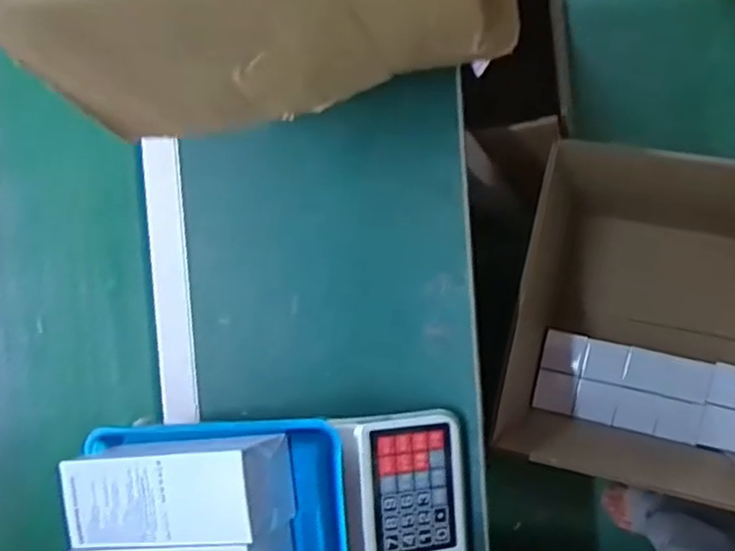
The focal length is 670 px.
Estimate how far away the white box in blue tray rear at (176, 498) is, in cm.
54.2
